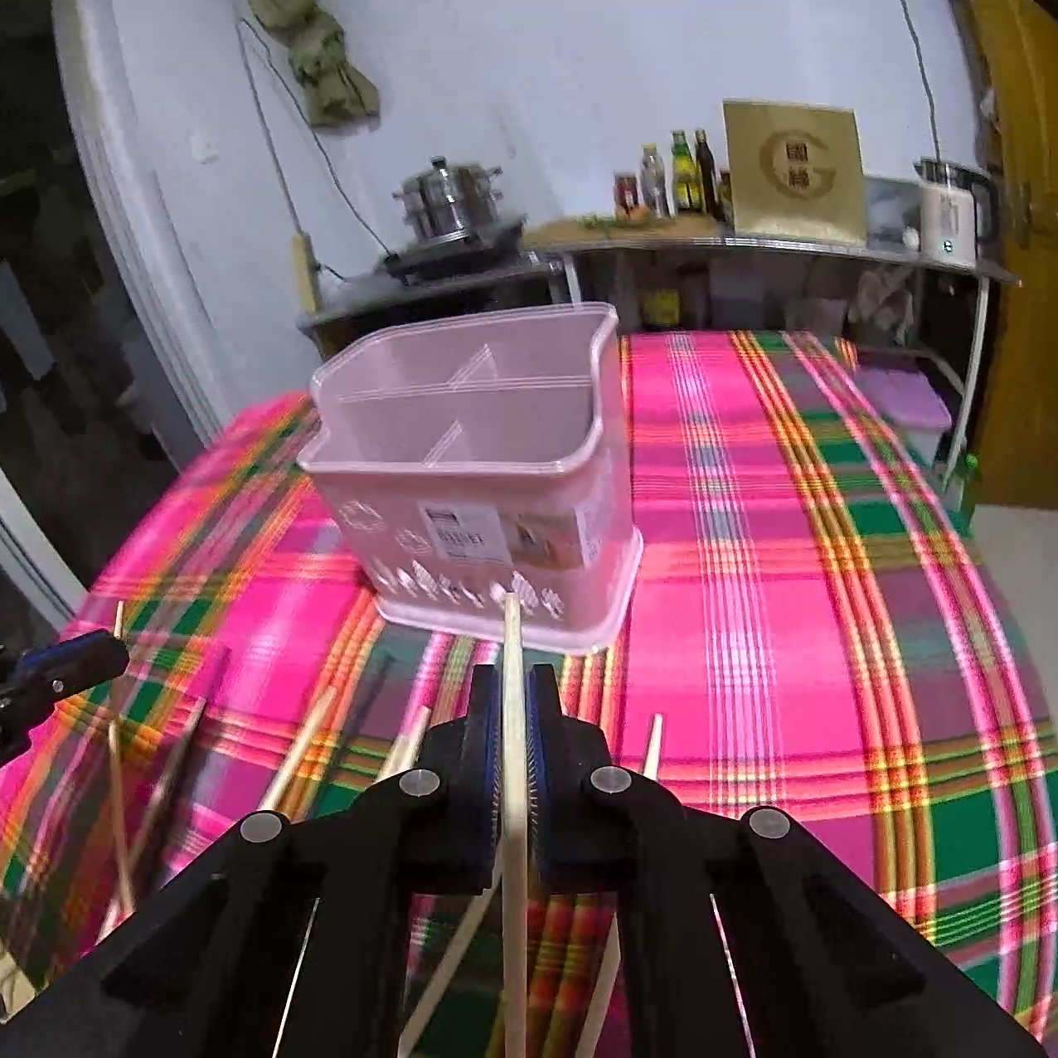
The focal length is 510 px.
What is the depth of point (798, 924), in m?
0.04
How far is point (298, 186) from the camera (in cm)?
107.9
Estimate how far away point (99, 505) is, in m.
2.27
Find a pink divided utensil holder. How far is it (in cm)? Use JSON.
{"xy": [420, 414], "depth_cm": 24.1}
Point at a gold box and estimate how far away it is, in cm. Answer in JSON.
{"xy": [793, 159], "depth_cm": 65.5}
